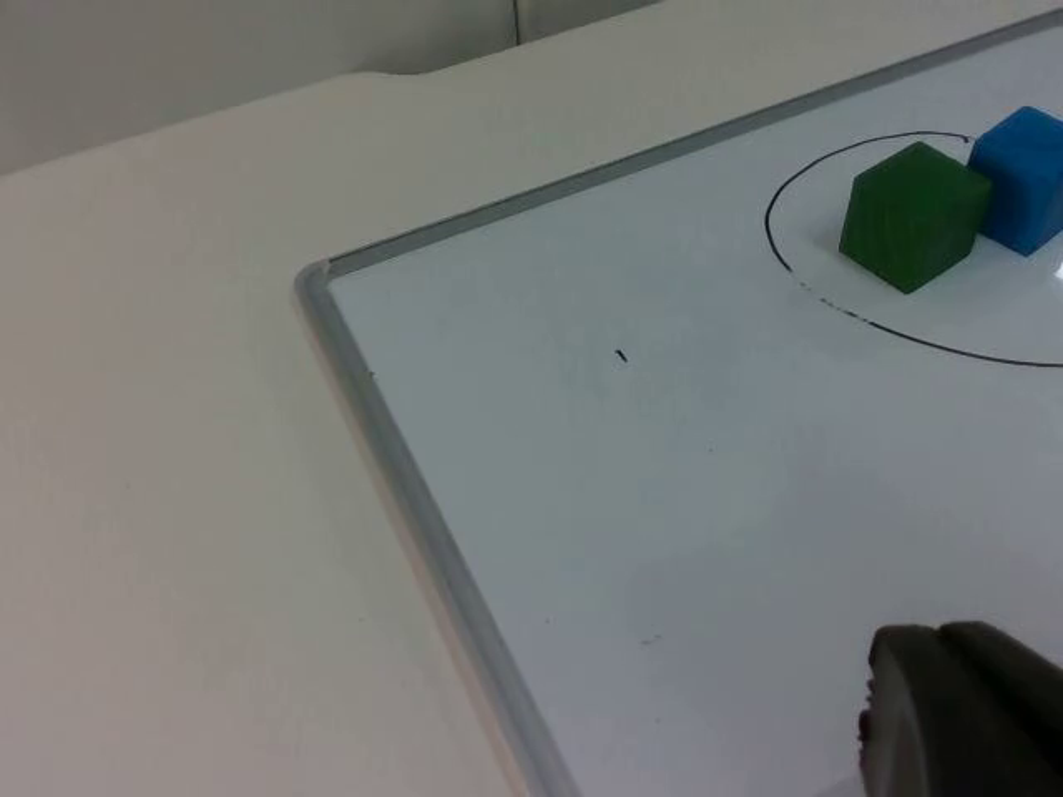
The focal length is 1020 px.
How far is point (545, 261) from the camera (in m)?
0.58
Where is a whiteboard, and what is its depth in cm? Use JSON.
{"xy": [685, 464], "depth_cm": 48.0}
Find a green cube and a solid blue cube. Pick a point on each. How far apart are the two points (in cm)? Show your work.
Green cube: pixel (917, 206), depth ≈ 51.4 cm
Solid blue cube: pixel (1020, 153), depth ≈ 53.2 cm
Offset across the image ≈ 6.7 cm
Depth offset = 53.2 - 51.4 = 1.8 cm
Straight-line distance = sqrt(offset across the image^2 + depth offset^2) = sqrt(6.7^2 + 1.8^2) = 6.9 cm
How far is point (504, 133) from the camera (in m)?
0.67
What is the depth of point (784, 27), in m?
0.73
